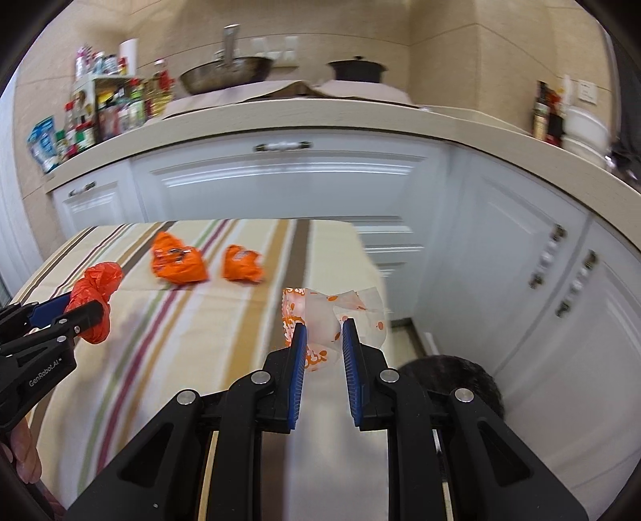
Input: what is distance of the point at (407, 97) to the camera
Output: 0.563 metres
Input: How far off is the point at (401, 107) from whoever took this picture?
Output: 0.428 metres
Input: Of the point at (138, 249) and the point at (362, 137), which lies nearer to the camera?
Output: The point at (138, 249)
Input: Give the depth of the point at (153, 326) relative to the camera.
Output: 0.223 metres
